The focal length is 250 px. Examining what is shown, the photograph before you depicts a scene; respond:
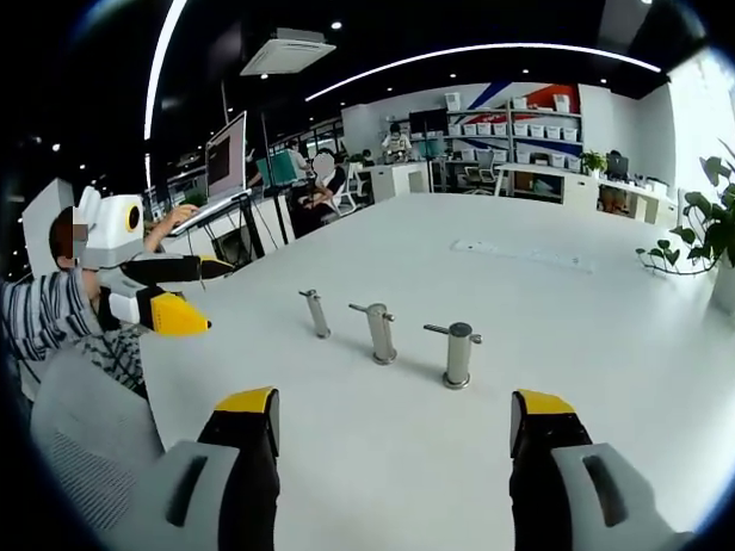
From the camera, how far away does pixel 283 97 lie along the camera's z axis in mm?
1561

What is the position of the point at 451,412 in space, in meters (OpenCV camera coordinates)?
(0.071, 0.118, 0.186)

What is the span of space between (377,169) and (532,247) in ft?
11.15

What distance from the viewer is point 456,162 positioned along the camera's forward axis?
15.700 feet

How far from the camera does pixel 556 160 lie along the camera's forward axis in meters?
3.42

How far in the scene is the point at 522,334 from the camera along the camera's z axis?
9.74 inches

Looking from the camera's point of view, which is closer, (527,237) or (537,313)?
(537,313)

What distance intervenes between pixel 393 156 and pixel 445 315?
4.78m

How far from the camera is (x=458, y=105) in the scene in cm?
423.6

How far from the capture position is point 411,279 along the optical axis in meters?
0.41

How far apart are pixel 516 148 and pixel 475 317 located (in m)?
5.20

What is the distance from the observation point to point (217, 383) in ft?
0.82

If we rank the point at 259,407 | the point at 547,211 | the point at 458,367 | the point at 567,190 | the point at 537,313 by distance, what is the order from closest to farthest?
the point at 259,407, the point at 458,367, the point at 537,313, the point at 547,211, the point at 567,190

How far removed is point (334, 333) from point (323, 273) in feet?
0.62

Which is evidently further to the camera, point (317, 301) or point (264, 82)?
point (264, 82)

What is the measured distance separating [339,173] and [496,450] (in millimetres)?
2787

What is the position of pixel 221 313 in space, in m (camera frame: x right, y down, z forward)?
(-0.268, 0.066, 0.404)

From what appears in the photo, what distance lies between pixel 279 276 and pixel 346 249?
0.16 meters

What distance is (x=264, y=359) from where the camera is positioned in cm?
28.4

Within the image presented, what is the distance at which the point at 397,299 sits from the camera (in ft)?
1.18

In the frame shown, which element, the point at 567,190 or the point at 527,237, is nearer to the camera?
the point at 527,237

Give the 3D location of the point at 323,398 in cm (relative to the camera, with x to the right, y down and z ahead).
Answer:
(-4.3, 11.9, 22.2)

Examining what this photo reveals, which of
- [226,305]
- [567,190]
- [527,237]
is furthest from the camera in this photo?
[567,190]
